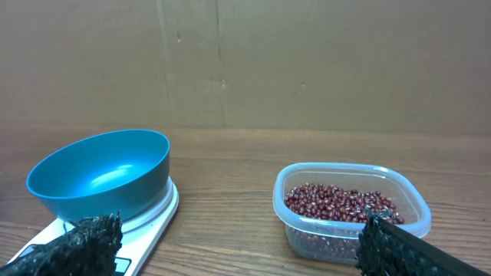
Suppose you stand behind the camera facing the same way. Which shoulder, right or left, is the blue bowl at (101,177) closer to?
Left

Would the horizontal pixel coordinate of the centre be larger than that of the white scale at (142,229)?
Yes

